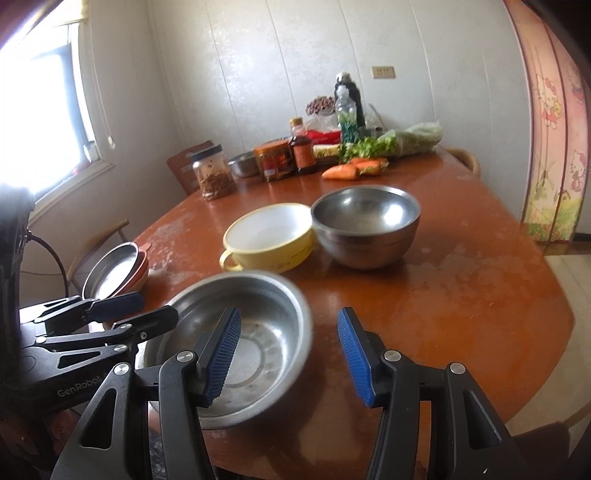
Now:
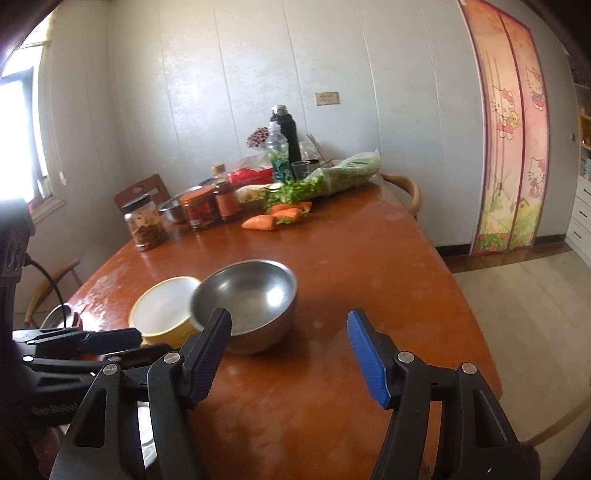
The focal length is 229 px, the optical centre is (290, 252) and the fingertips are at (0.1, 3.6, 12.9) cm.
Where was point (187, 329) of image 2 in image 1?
[302, 246]
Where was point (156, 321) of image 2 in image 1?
[256, 243]
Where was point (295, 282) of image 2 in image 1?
[416, 204]
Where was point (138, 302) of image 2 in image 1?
[230, 228]
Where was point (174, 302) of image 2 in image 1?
[272, 229]
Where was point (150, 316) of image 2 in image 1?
[248, 240]
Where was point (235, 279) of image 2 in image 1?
[352, 198]
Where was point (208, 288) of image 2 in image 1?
[324, 204]
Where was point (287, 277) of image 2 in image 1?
[406, 200]
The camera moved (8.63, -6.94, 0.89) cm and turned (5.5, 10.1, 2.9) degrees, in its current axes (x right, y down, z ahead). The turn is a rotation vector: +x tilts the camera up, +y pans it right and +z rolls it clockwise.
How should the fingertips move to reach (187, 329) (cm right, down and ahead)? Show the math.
Same point in image 1: (302, 246)
Lens distortion: too large to triangulate
Depth by eye ≈ 22.9 cm
Right of the camera ≈ -11.7 cm
Down from the camera ≈ 8.8 cm
Offset = (right, down, depth) - fingertips = (-11.7, 8.8, 22.9) - (0.1, 3.6, 12.9) = (-11.8, 5.2, 10.0) cm
Between the fingers? no
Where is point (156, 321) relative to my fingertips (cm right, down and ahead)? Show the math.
Same point in image 1: (256, 243)
Lens distortion: too large to triangulate
Depth by eye ≈ 27.3 cm
Right of the camera ≈ -19.1 cm
Down from the camera ≈ 9.8 cm
Offset = (right, down, depth) - fingertips = (-19.1, 9.8, 27.3) - (0.1, 3.6, 12.9) = (-19.2, 6.2, 14.4) cm
Between the fingers? no
